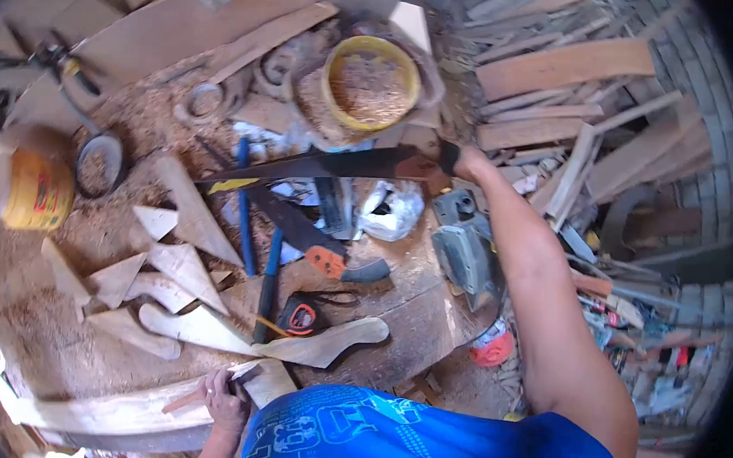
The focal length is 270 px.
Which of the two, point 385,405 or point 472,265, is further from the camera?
point 472,265

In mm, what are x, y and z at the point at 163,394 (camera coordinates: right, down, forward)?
(-417, 357, 359)

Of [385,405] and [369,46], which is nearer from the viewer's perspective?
[385,405]

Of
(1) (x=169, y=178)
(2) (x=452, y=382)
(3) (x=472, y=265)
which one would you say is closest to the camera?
(1) (x=169, y=178)

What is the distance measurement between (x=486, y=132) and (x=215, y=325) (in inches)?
60.96

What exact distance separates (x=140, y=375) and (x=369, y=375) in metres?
0.528

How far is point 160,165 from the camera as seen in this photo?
0.382m

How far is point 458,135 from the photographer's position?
56.37 inches

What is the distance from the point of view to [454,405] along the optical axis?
60.04 inches

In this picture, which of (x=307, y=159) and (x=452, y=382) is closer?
(x=307, y=159)

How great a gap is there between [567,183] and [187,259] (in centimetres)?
174.8

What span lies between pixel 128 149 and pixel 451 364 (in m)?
1.712

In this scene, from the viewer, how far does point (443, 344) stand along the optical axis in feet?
1.895

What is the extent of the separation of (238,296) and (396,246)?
32.5 cm

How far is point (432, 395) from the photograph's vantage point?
4.058 feet

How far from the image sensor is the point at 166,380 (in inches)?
15.43

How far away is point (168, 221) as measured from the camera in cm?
38.8

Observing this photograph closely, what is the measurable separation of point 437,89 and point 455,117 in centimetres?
116.2

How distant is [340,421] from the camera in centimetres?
25.7

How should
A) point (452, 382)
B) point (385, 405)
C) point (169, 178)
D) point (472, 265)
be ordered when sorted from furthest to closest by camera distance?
point (452, 382)
point (472, 265)
point (169, 178)
point (385, 405)

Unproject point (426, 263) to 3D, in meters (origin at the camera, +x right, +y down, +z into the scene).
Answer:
(0.129, 0.075, 0.566)

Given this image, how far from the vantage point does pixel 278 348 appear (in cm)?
44.3

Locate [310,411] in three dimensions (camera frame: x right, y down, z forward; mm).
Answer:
(-70, 247, 296)
